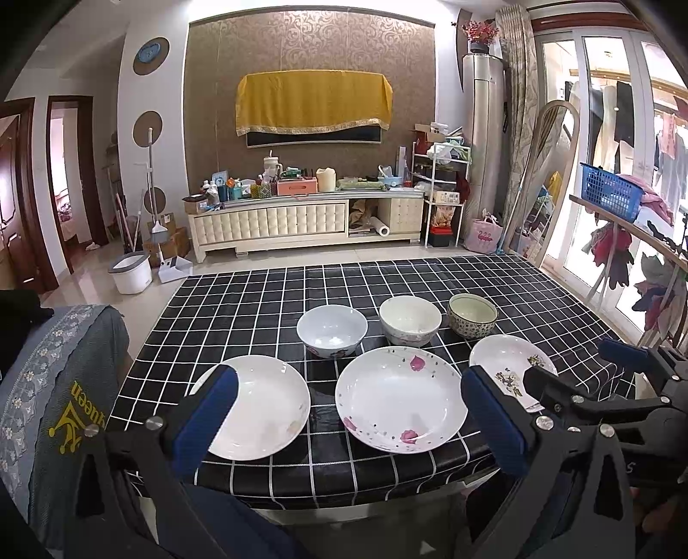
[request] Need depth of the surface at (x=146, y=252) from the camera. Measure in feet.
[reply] 4.7
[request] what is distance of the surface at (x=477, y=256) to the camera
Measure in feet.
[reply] 2.7
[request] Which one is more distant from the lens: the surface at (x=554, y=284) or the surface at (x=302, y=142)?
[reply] surface at (x=302, y=142)
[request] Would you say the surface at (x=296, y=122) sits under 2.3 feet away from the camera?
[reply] No
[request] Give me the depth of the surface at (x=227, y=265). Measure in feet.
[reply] 5.5
